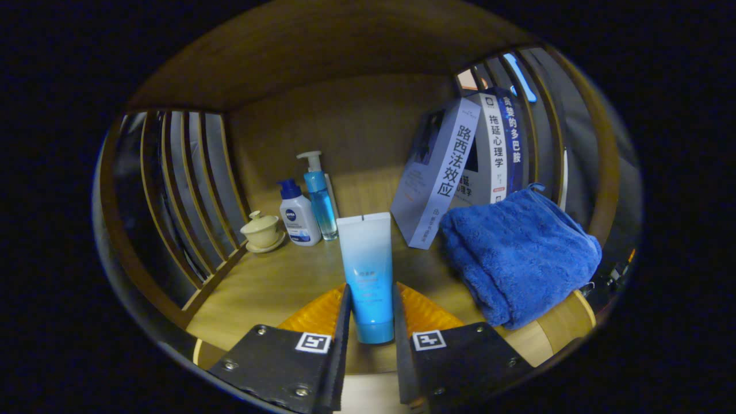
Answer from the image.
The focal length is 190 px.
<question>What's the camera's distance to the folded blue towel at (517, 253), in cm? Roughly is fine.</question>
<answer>13 centimeters</answer>
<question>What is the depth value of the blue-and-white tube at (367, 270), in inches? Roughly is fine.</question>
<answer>5 inches</answer>
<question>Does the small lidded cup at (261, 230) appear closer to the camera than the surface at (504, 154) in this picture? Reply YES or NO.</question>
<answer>NO</answer>
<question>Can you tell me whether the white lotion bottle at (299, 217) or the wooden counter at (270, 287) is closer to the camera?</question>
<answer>The wooden counter</answer>
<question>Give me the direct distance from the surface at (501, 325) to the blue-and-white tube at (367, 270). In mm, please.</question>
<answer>149 millimeters</answer>
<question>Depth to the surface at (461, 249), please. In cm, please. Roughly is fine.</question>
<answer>19 centimeters</answer>
